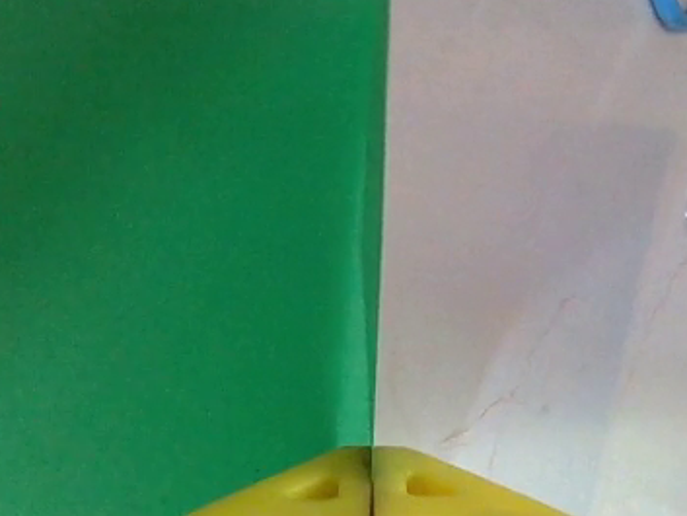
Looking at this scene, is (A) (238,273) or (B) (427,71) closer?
(A) (238,273)

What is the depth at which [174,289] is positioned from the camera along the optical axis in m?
0.14

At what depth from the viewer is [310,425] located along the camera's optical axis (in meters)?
0.17

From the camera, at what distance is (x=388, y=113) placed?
17.7 cm

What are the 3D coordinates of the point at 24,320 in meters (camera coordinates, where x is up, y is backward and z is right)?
(-0.009, -0.116, -0.048)

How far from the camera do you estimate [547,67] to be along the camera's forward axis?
0.24 m

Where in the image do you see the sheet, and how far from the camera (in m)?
[127,244], 0.128 m

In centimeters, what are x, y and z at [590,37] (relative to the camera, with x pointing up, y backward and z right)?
(7.7, -26.0, 8.6)

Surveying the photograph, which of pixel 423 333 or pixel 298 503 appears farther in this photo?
pixel 423 333

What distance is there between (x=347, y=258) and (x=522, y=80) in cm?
9.1

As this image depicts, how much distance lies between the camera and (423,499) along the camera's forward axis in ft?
0.26

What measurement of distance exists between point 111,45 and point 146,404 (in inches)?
2.44

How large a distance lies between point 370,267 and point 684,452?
38.3 centimetres

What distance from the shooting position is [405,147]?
0.18m

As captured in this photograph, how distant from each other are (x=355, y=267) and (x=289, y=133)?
40 mm

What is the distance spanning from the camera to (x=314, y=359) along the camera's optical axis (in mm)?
172

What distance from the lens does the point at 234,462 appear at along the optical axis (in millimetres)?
158

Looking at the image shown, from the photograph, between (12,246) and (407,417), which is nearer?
(12,246)
